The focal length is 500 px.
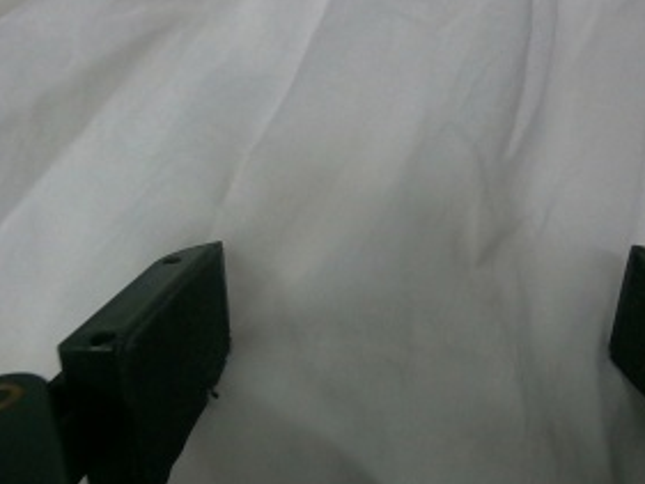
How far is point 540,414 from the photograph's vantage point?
114mm

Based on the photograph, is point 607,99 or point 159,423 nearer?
point 159,423

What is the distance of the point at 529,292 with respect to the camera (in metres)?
0.126

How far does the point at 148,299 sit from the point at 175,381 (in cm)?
1.4

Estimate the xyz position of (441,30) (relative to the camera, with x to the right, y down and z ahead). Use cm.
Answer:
(4.0, -7.1, 16.6)

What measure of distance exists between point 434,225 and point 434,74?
5.5 cm

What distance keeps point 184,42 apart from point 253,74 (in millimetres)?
27

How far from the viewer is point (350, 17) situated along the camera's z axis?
0.565 ft

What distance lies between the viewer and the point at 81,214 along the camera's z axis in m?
0.149

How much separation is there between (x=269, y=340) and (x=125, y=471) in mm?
49

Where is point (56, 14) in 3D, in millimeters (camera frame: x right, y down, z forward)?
(-90, -77, 180)

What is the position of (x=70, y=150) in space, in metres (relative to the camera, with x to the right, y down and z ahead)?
(-0.076, -0.028, 0.159)

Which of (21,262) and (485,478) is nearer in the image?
(485,478)

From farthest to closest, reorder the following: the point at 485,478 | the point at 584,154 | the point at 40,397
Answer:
the point at 584,154
the point at 485,478
the point at 40,397

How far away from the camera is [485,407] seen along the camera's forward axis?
116 mm

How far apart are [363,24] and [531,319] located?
113 millimetres

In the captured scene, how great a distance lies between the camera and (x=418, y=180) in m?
0.142

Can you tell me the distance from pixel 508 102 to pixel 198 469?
0.432 ft

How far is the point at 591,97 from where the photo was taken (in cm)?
15.2

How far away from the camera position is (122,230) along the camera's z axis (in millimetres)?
144

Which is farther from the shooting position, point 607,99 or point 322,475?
point 607,99

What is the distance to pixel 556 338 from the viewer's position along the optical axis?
0.380 ft

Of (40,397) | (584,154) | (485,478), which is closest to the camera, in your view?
(40,397)
